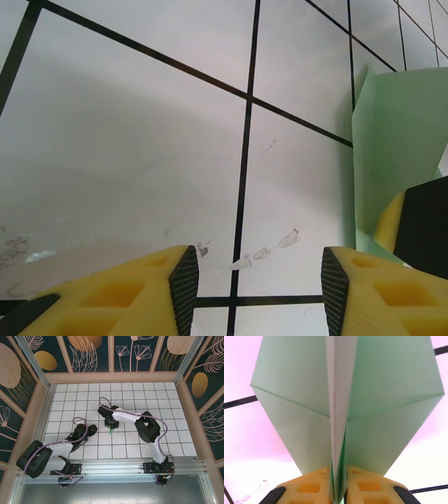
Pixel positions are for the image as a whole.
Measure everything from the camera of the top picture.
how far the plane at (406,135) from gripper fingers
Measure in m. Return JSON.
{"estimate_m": 0.176}
